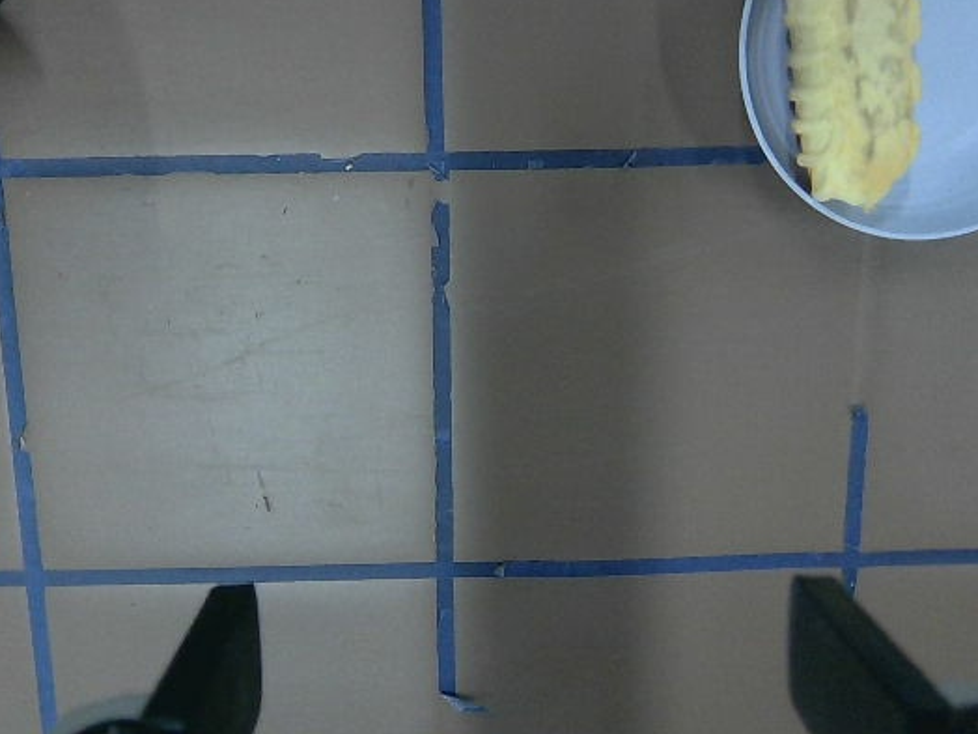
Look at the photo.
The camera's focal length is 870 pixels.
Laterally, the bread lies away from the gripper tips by one hundred eighty-one millimetres to the right.
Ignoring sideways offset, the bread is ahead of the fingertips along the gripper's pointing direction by two hundred eighty millimetres.
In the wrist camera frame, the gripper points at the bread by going up.
